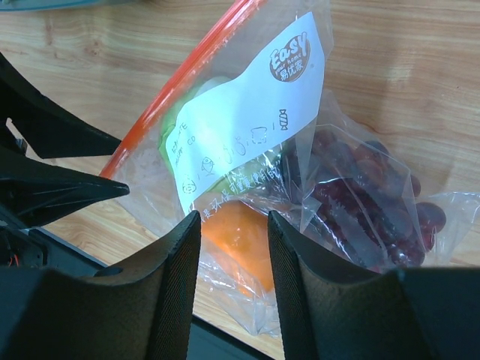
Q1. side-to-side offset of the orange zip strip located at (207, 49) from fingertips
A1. 1.8 cm to the left

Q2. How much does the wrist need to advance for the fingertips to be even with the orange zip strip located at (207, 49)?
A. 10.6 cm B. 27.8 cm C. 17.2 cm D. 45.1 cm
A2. A

